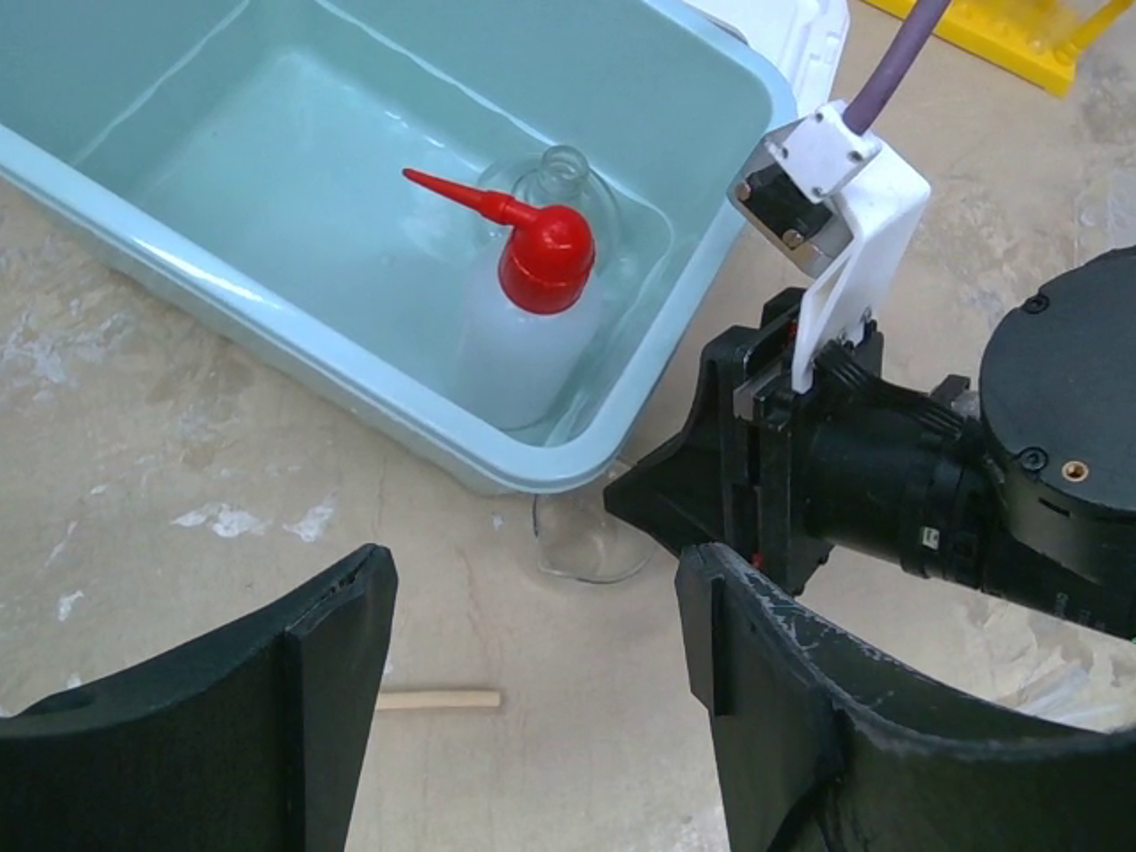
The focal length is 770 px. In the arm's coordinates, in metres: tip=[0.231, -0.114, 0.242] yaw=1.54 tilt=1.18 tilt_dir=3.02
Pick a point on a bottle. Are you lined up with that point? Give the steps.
Bottle: pixel (552, 178)
Where the gripper would land if it went straight down: (464, 647)
Offset right in the image: about 0.026 m
Offset up in the image: about 0.221 m
Image right, in the arm's axes = (cos(yaw), sin(yaw)) = (cos(1.54), sin(1.54)) = (0.031, 1.000)
Image up, in the arm's axes = (-sin(yaw), cos(yaw)) = (-1.000, 0.031)
Move = offset right * image right + offset up * image up = 0.026 * (0.031, 1.000) + 0.221 * (-1.000, 0.031) = (-0.220, 0.033) m
New position = tip + move = (0.231, -0.114) + (-0.220, 0.033) = (0.011, -0.081) m
Length of the move = sqrt((-0.220)^2 + 0.033^2) = 0.222 m
Lined up (within 0.02 m)? 0.222 >= 0.02, so no
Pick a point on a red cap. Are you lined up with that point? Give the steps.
Red cap: pixel (547, 258)
Where the gripper would land if it went straight down: (464, 647)
Offset right in the image: about 0.011 m
Offset up in the image: about 0.121 m
Image right, in the arm's axes = (cos(yaw), sin(yaw)) = (cos(1.54), sin(1.54)) = (0.031, 1.000)
Image up, in the arm's axes = (-sin(yaw), cos(yaw)) = (-1.000, 0.031)
Move = offset right * image right + offset up * image up = 0.011 * (0.031, 1.000) + 0.121 * (-1.000, 0.031) = (-0.121, 0.015) m
New position = tip + move = (0.231, -0.114) + (-0.121, 0.015) = (0.110, -0.099) m
Length of the move = sqrt((-0.121)^2 + 0.015^2) = 0.122 m
Lined up (within 0.02 m)? 0.122 >= 0.02, so no
